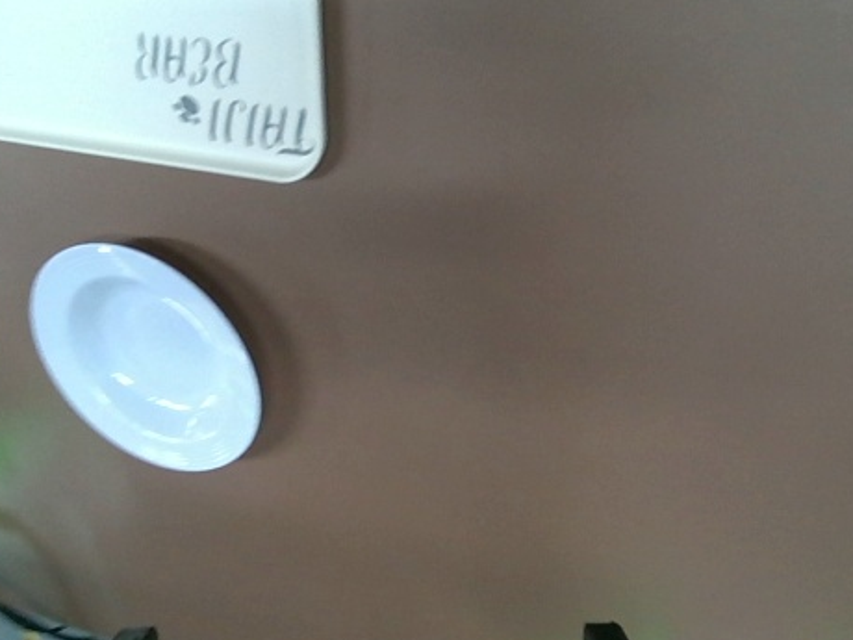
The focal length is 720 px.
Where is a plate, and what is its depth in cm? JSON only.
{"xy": [143, 353], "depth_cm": 62.6}
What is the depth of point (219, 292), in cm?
57.4
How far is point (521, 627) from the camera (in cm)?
66.0
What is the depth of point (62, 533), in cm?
86.3
